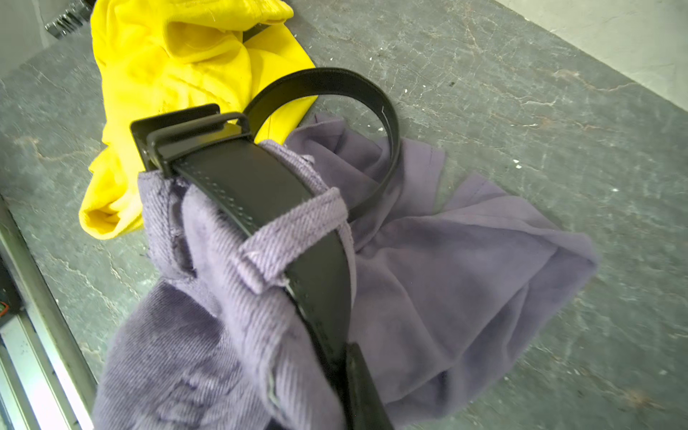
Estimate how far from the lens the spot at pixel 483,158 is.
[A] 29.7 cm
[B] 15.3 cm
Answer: A
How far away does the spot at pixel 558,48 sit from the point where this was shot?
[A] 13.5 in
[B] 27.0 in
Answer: A
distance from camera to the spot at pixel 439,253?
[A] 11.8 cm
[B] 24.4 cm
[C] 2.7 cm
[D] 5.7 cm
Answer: B
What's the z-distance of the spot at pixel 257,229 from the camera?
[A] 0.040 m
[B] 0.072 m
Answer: B
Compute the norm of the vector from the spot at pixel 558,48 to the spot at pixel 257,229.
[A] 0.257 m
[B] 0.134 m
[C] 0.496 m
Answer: C
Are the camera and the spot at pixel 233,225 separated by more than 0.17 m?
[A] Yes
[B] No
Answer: B
